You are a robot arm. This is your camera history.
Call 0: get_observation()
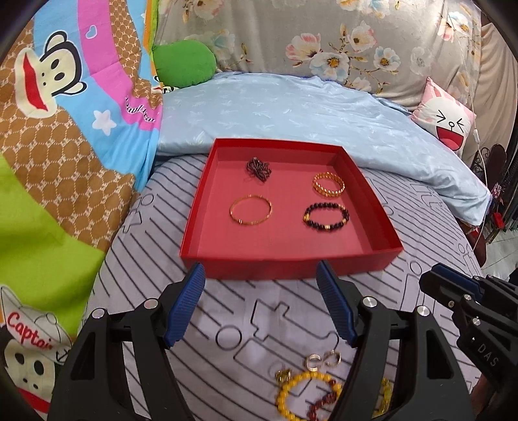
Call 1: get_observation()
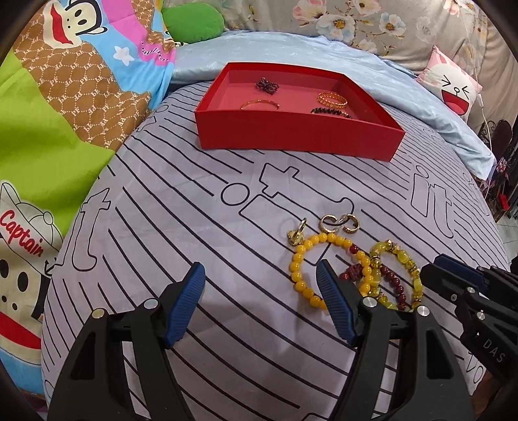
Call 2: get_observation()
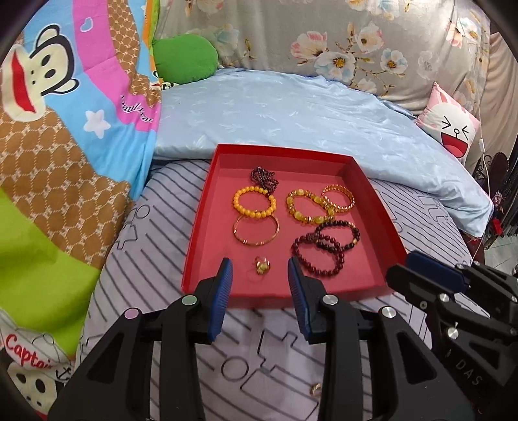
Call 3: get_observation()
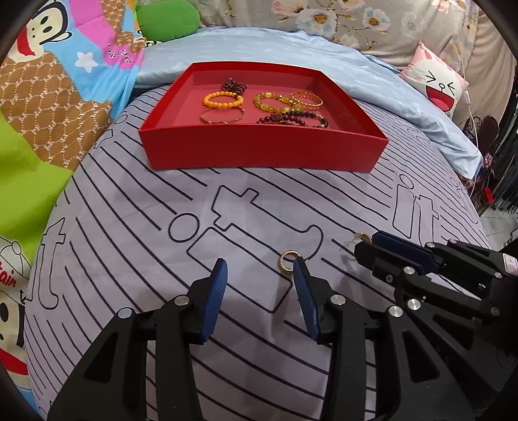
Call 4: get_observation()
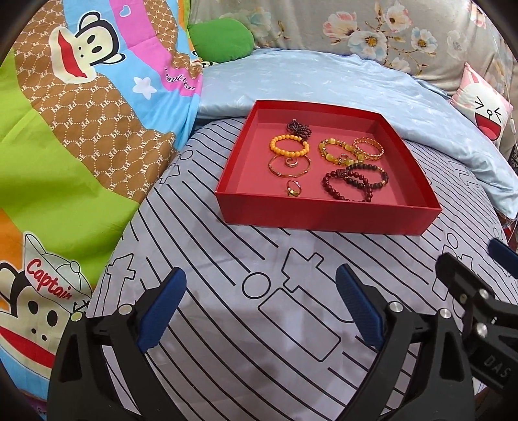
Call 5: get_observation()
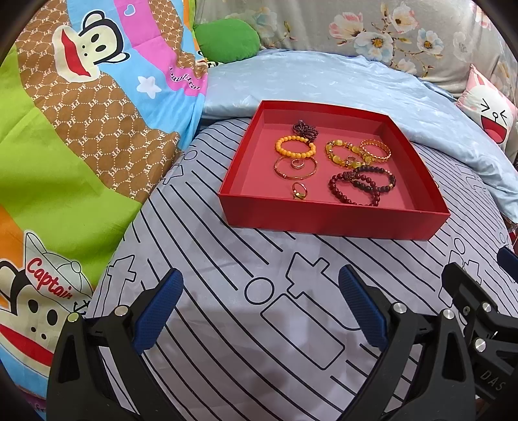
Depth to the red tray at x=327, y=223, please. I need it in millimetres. 180 millimetres
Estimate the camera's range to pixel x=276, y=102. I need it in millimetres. 318 millimetres
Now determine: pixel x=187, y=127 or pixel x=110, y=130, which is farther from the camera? pixel x=187, y=127
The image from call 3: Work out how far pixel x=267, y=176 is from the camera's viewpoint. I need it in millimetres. 185 millimetres
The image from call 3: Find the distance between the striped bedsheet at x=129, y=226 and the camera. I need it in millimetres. 142 millimetres
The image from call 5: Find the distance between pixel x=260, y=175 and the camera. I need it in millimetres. 258 millimetres
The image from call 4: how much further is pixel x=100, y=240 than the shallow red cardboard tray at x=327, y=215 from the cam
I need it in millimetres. 30 millimetres
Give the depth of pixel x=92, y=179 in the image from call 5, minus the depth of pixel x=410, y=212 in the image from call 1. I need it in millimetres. 45 millimetres
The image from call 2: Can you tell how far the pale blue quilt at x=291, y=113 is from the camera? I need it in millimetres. 471 millimetres
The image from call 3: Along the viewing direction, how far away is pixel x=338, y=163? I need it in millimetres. 189 millimetres
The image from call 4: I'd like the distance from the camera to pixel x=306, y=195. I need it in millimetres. 237 millimetres
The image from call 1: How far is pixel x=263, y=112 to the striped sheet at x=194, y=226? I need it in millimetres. 123 millimetres
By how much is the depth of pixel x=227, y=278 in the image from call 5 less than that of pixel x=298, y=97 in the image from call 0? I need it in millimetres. 455 millimetres
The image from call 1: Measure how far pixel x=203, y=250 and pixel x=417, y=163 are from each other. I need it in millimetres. 316 millimetres
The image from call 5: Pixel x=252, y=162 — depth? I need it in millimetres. 278 millimetres
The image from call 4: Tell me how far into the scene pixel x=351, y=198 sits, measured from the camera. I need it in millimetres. 229 millimetres
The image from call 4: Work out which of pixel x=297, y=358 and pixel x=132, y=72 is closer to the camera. pixel x=297, y=358
